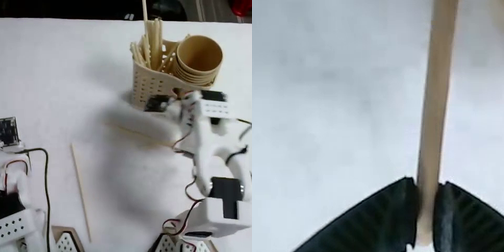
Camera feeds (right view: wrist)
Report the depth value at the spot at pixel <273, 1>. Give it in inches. 6.1
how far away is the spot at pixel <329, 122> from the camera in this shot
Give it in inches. 6.9
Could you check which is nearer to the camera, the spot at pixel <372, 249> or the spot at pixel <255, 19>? spot at pixel <372, 249>
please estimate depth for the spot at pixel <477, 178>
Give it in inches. 6.6
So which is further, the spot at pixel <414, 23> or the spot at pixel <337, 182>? spot at pixel <337, 182>
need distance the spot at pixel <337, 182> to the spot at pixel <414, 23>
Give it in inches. 2.9
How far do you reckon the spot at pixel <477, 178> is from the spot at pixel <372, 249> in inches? 2.9
